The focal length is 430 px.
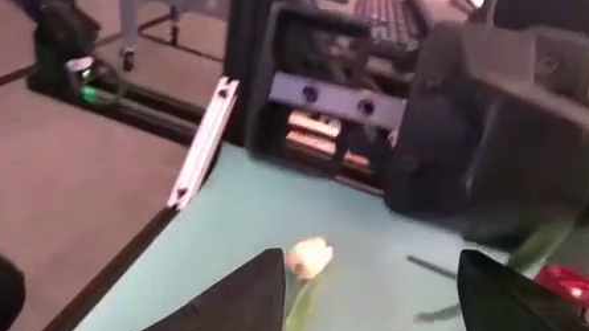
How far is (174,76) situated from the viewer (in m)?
2.62

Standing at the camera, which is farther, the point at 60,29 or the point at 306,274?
the point at 60,29

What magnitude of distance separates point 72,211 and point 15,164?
353 mm

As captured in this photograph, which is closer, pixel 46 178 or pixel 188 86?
pixel 46 178

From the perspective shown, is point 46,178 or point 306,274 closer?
point 306,274

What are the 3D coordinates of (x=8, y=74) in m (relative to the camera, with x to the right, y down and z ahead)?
(-1.378, -0.434, 2.231)

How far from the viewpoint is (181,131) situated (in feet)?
1.83

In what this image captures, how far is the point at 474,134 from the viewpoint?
0.11 metres

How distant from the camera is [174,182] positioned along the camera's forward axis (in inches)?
19.19

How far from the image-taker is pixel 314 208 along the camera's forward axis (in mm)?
495

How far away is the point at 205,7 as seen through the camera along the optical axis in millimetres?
3034

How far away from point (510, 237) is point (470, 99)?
3.8cm

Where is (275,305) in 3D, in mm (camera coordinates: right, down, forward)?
(-4, 31, 93)

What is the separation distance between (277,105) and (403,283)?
0.33m

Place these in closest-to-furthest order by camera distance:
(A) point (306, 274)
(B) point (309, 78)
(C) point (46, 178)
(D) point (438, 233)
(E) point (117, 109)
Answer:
1. (B) point (309, 78)
2. (A) point (306, 274)
3. (D) point (438, 233)
4. (E) point (117, 109)
5. (C) point (46, 178)

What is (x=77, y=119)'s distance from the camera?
203.7 centimetres

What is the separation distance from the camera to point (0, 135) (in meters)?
1.84

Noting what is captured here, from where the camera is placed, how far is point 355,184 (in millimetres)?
535

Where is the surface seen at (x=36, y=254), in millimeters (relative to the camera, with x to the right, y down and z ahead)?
(-797, 280, 1380)

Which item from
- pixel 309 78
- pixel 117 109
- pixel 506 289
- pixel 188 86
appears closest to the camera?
pixel 506 289

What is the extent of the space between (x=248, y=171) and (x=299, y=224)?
0.10 meters

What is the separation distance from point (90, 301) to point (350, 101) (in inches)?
11.71

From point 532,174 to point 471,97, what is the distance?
1.10 inches
